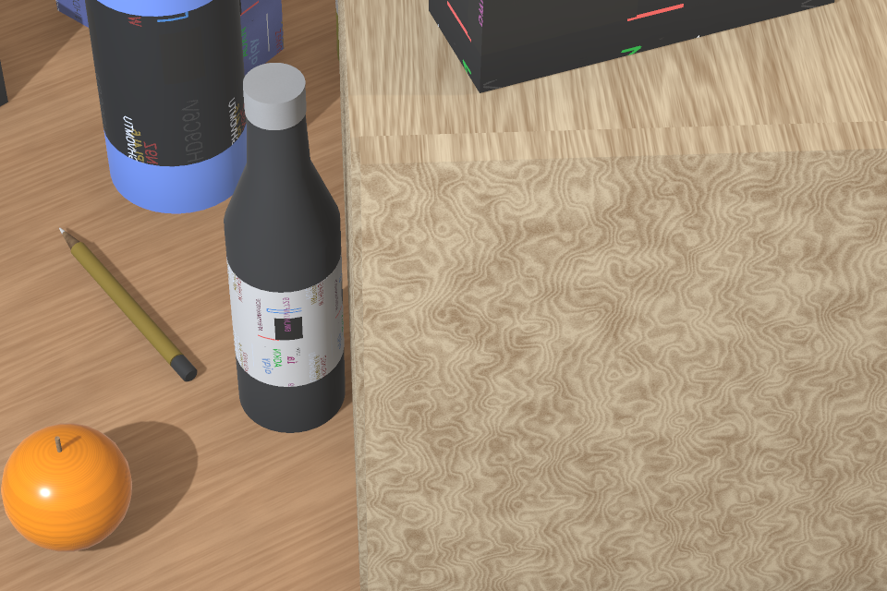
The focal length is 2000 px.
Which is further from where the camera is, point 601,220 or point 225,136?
point 225,136

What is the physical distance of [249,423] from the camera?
111.3cm

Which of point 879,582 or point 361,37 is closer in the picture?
point 361,37

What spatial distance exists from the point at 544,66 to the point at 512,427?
0.595 feet

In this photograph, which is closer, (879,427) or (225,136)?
(879,427)

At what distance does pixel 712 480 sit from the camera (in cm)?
95.2

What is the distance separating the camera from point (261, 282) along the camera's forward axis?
3.350 feet

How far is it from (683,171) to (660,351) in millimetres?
110

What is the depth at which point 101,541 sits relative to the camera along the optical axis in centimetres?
104.2

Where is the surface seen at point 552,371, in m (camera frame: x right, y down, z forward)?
(0.048, 0.034, 0.885)

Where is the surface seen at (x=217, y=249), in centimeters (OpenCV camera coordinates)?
(-13.6, -2.8, 120.4)

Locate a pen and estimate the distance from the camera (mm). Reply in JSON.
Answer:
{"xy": [131, 308], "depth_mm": 1157}

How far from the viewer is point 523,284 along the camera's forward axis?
2.762ft

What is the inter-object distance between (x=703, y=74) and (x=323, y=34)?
555 mm

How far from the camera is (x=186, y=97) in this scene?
45.55 inches

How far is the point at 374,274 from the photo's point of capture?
0.832m

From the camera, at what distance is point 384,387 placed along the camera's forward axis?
0.886 m

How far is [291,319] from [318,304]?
0.63 inches
